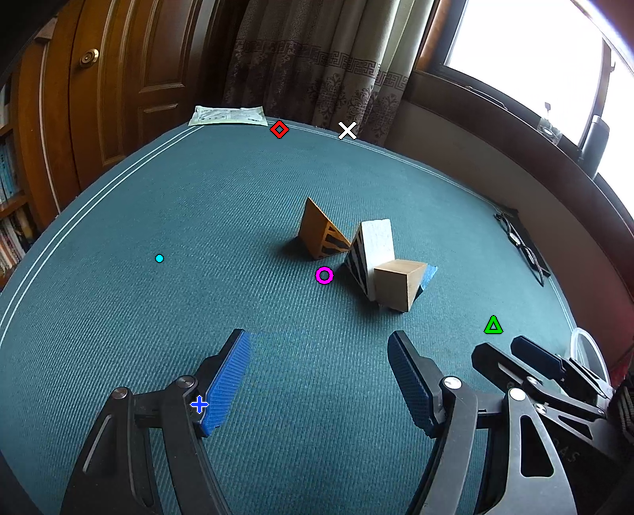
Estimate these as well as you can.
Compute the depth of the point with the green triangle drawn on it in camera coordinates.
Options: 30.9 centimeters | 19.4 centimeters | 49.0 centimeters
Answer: 19.4 centimeters
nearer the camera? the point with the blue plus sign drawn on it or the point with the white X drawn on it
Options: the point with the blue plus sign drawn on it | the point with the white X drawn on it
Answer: the point with the blue plus sign drawn on it
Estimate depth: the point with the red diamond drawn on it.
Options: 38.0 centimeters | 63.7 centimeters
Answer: 38.0 centimeters
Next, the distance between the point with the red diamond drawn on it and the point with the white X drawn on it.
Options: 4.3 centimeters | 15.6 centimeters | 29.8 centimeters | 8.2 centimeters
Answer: 29.8 centimeters
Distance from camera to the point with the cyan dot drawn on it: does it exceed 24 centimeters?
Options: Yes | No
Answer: No
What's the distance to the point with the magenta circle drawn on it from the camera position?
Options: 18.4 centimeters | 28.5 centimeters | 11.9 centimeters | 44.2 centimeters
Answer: 18.4 centimeters
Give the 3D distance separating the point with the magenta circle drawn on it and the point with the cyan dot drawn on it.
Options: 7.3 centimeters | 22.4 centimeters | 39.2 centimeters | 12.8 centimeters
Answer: 12.8 centimeters
